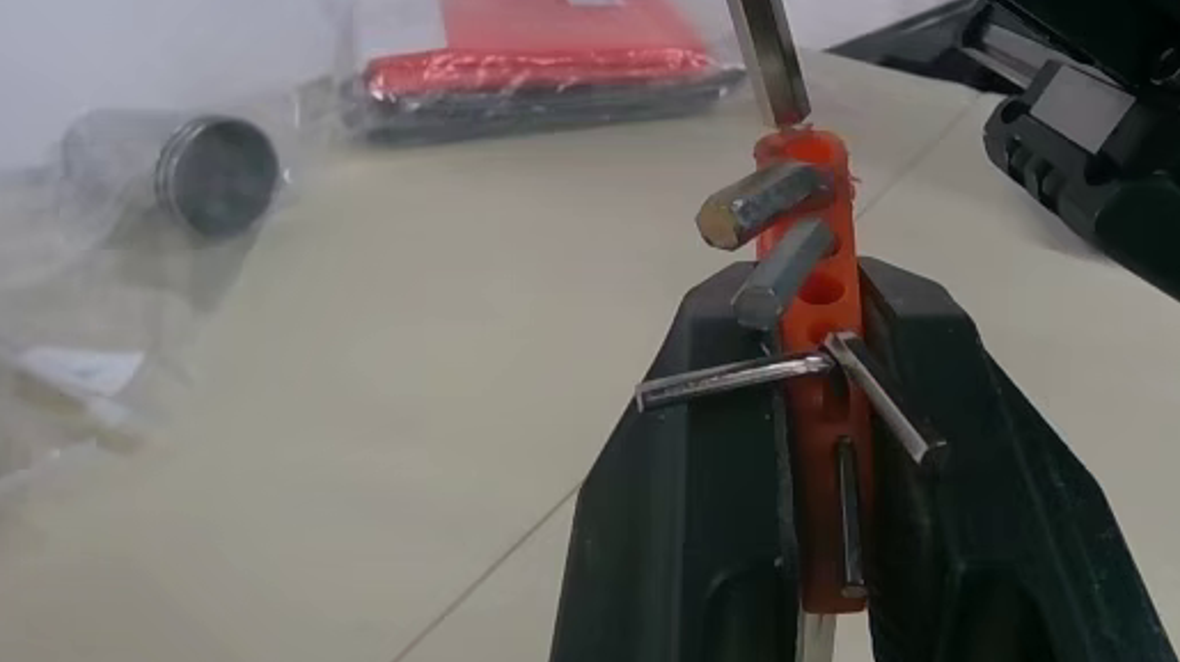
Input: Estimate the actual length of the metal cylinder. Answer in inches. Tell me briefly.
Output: Maybe 4.1 inches.
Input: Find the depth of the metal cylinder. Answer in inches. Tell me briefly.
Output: It's 16.2 inches away.
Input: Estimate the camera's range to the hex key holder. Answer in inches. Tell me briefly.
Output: Approximately 3.1 inches.
